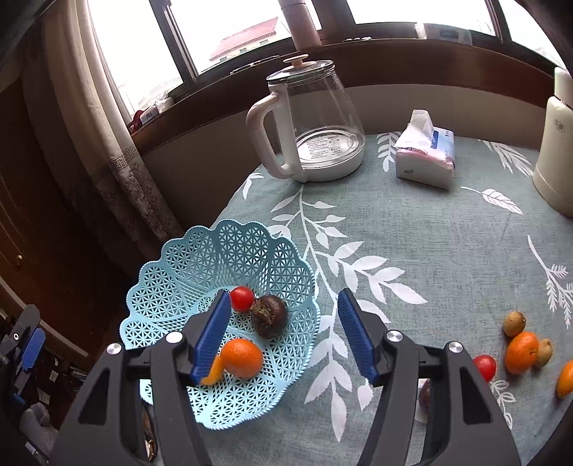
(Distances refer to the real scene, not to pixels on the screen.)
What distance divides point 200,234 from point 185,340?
0.20m

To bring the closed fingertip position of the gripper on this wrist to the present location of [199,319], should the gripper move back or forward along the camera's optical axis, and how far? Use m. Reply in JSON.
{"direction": "back", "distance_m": 0.042}

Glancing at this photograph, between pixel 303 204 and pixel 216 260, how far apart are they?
15.1 centimetres

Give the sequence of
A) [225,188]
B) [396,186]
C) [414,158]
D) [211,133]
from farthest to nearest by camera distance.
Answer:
[225,188]
[211,133]
[396,186]
[414,158]

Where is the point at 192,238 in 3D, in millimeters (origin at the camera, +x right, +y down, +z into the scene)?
(-113, 2, 254)

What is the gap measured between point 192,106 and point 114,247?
1.11 metres

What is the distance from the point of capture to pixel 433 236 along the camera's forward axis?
217 mm

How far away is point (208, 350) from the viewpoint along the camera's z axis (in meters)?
0.08

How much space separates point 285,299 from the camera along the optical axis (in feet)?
0.71

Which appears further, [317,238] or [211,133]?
[211,133]

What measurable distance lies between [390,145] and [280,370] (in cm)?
41.3

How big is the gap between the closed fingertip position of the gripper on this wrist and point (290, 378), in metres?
0.07

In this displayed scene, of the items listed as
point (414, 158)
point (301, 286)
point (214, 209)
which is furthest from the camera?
point (214, 209)

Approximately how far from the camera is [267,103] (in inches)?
10.22

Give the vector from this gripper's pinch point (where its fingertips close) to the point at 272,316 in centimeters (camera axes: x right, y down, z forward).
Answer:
(-1.2, 3.5, 6.0)

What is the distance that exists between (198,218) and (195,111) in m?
0.51

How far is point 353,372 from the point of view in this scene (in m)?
0.16

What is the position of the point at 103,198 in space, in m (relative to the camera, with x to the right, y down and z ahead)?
(-0.839, -0.176, 0.755)

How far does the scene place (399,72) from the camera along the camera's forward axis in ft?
1.13

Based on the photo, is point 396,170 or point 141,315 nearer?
point 141,315

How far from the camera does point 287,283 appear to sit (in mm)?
216

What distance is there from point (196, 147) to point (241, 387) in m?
0.73

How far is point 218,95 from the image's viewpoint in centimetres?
51.6

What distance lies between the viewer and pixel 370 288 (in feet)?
0.68

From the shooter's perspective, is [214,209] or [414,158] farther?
[214,209]

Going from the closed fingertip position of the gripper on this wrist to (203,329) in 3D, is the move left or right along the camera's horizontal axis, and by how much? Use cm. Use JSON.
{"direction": "left", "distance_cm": 3.4}

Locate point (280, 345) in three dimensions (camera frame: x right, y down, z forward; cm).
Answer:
(-0.4, 10.2, 19.1)
